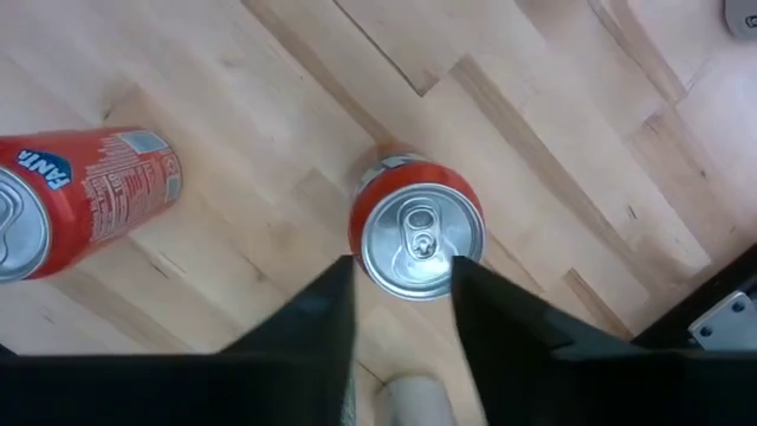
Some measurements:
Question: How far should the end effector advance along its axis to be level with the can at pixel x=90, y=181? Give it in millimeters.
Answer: ~73 mm

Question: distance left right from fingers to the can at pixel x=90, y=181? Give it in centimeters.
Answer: 14.2 cm to the left

